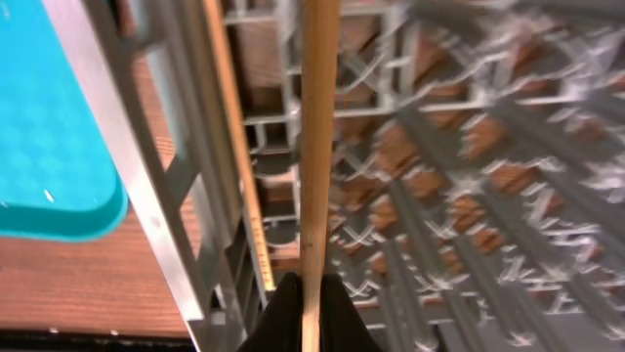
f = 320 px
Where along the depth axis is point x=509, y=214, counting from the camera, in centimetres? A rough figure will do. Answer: 17 centimetres
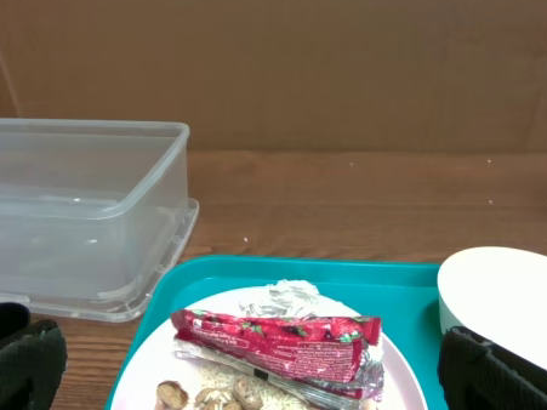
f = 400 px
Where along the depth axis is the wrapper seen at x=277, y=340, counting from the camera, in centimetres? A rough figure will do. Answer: 24 centimetres
